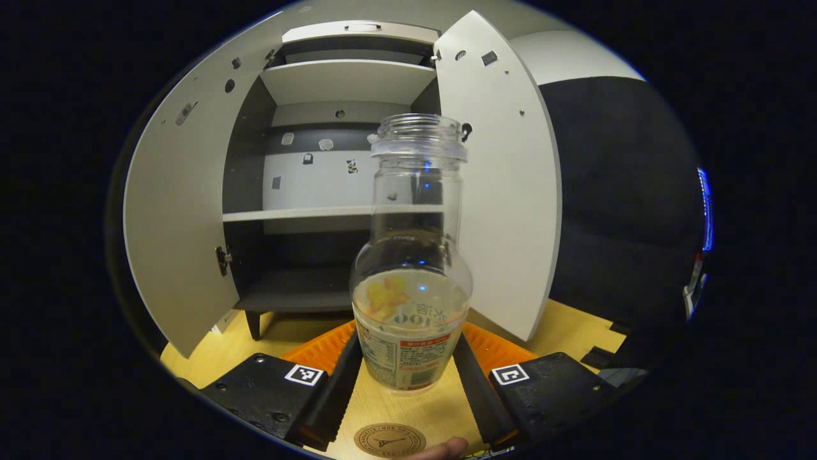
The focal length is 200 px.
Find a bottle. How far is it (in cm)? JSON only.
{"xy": [410, 282], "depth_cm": 8.3}
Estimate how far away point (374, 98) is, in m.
0.558
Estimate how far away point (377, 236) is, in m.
0.092
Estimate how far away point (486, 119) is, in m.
0.259
